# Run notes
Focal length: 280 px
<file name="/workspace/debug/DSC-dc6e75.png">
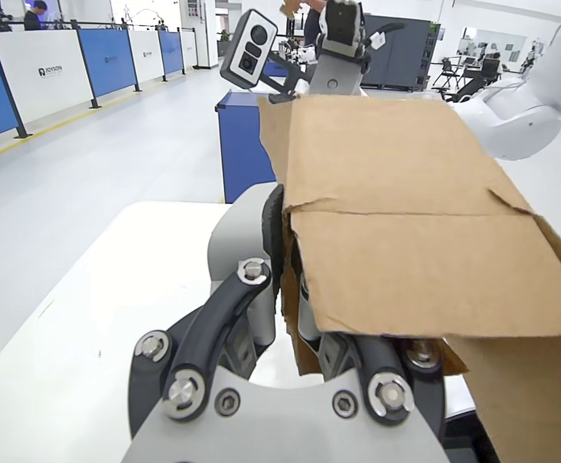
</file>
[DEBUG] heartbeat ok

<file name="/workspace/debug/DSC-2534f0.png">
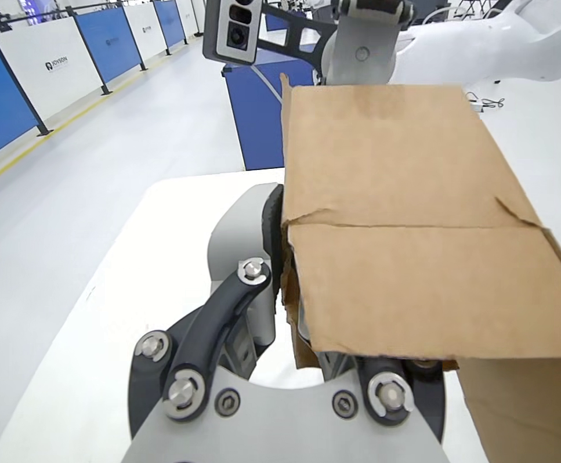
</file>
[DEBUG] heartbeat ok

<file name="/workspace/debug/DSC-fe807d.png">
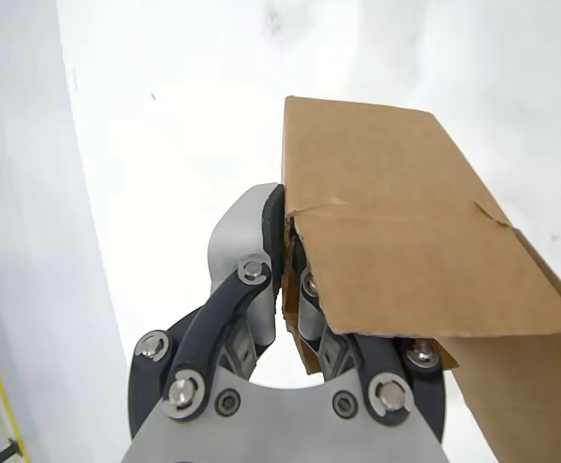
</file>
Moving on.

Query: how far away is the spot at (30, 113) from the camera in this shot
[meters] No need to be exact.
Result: 1.3 metres
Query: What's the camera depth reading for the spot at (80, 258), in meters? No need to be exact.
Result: 1.4 metres
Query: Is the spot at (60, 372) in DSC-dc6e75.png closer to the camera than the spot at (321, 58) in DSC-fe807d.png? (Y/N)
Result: N
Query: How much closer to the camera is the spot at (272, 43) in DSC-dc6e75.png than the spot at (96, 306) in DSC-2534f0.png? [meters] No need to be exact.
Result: 0.2 metres
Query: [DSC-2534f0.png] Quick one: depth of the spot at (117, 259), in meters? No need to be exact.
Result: 0.5 metres
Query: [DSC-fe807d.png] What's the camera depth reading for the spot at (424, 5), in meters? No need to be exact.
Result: 0.2 metres
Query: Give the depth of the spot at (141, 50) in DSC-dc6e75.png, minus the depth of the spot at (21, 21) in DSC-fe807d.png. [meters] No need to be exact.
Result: 3.4 metres
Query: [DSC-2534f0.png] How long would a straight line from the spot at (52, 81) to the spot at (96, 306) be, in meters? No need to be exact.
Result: 4.0 metres
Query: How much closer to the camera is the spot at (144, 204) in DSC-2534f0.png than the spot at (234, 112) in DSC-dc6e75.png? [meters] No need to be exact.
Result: 0.3 metres
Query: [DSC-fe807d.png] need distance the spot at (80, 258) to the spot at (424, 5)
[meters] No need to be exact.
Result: 1.6 metres
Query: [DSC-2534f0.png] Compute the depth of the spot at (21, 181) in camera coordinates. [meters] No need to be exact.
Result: 2.2 metres
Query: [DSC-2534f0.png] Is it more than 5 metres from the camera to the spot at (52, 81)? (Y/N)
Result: N
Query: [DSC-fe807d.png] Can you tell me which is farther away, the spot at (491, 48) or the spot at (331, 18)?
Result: the spot at (331, 18)
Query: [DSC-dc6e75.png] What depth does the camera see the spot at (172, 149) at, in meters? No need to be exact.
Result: 2.7 metres
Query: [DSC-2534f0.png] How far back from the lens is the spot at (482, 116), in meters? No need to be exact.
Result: 2.1 metres
